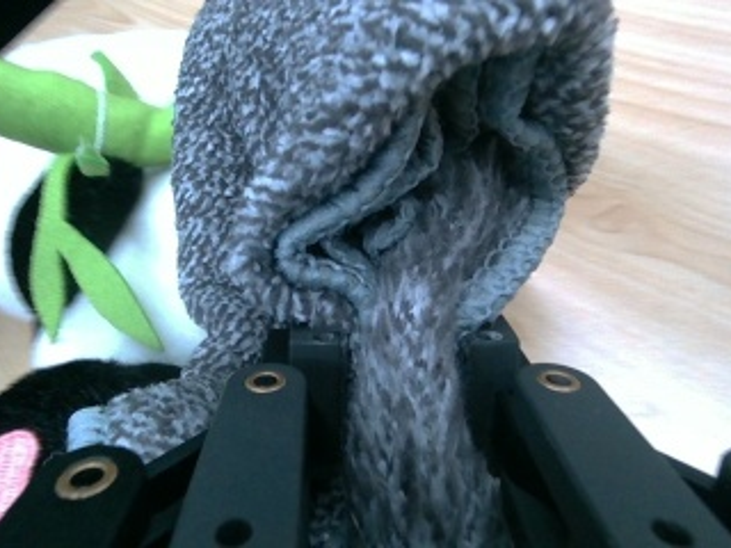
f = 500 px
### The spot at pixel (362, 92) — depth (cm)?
approximately 6.5 cm

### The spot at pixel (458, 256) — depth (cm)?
approximately 8.3 cm

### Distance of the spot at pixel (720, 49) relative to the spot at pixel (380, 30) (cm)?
approximately 22.3 cm

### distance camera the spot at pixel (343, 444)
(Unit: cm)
approximately 8.0 cm

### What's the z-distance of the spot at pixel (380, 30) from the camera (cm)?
approximately 6.4 cm

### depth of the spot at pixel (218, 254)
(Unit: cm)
approximately 9.3 cm

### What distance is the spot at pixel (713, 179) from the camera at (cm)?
approximately 19.2 cm

